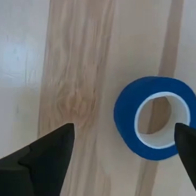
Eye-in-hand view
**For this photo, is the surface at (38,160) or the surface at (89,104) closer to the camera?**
The surface at (38,160)

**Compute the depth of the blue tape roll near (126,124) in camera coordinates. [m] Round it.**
0.13 m

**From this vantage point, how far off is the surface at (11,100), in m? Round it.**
0.13 m

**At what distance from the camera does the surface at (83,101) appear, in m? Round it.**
0.14 m

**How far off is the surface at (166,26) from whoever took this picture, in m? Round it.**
0.14 m

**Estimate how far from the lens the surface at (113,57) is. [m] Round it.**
0.14 m

